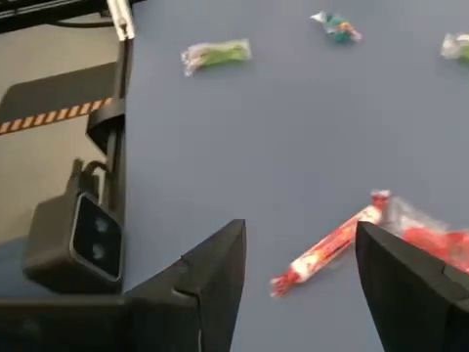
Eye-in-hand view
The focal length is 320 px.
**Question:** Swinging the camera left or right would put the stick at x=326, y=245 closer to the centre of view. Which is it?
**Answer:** right

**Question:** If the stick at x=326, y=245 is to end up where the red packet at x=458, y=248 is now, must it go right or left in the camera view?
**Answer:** right

